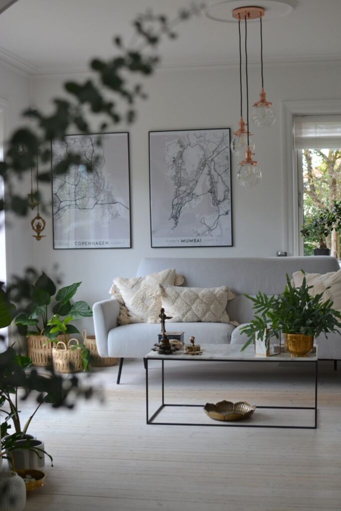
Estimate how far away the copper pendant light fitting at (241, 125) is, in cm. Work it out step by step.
Edge pixels: (233, 134), (252, 134)
Actual size ~ 13.5 cm
Size in the image = 252 - 233 = 19 px
Focal length ~ 600 px
Distance = focal length * actual size / size in the image = 600 * 13.5 / 19 = 426.3 cm
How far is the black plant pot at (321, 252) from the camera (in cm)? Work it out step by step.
Edge pixels: (313, 251), (330, 251)
Actual size ~ 15.6 cm
Size in the image = 330 - 313 = 17 px
Distance = focal length * actual size / size in the image = 600 * 15.6 / 17 = 550.6 cm
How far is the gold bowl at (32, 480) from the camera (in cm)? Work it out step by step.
Edge pixels: (17, 470), (29, 492)
Actual size ~ 11.5 cm
Size in the image = sqrt((29 - 17)**2 + (492 - 470)**2) = 25 px
Distance = focal length * actual size / size in the image = 600 * 11.5 / 25 = 276.0 cm
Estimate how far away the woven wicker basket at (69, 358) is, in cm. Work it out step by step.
Edge pixels: (69, 339), (69, 373)
Actual size ~ 28.7 cm
Size in the image = 373 - 339 = 34 px
Distance = focal length * actual size / size in the image = 600 * 28.7 / 34 = 506.5 cm
